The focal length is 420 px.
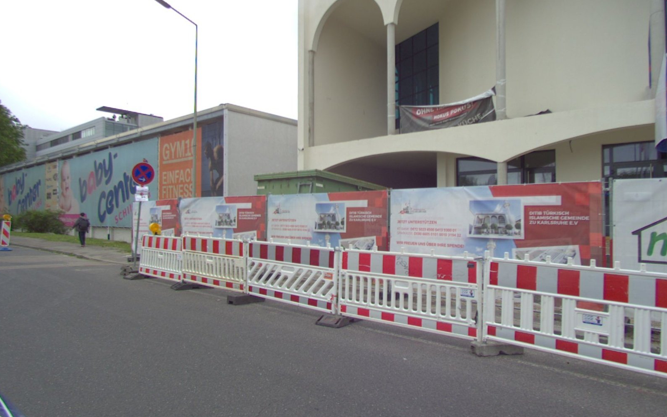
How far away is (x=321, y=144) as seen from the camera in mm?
19613

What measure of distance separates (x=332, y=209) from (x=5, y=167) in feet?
229

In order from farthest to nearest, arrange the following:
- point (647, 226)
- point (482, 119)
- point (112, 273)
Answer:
point (482, 119) > point (112, 273) > point (647, 226)

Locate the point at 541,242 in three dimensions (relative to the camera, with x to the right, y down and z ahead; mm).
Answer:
(2987, 467, 5969)

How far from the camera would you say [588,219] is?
5.59 m

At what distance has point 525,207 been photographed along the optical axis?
6.09 meters

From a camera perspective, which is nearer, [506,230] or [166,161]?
[506,230]

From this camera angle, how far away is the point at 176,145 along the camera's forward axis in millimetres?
26160

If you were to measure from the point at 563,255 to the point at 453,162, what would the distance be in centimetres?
1079

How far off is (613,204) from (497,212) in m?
1.50

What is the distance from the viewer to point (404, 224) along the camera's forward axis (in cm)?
754

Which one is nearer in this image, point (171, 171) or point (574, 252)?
point (574, 252)

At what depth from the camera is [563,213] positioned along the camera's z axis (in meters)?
5.74

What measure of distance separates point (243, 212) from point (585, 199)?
7.46m

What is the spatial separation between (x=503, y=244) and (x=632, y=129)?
943cm

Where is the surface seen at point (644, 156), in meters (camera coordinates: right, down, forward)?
(9.41, -1.54, 12.52)

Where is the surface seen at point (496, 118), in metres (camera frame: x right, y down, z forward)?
(5.40, -2.90, 13.75)

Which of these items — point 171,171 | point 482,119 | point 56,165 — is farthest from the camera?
point 56,165

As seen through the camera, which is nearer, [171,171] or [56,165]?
[171,171]

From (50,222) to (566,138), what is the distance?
36.4m

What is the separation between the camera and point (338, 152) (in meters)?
17.8

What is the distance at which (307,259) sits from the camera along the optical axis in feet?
21.3

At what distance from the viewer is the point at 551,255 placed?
19.3ft
